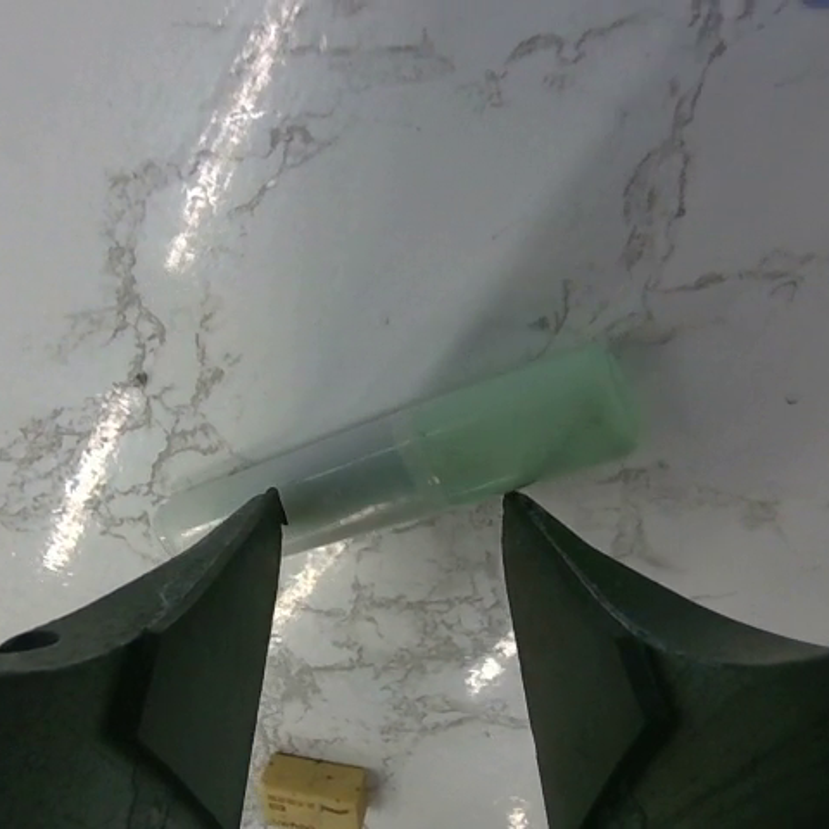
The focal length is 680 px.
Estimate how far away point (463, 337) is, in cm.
14.1
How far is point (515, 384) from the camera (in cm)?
13.7
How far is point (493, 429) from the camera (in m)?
0.139
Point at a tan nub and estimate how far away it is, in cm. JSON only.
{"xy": [311, 795], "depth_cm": 20.9}
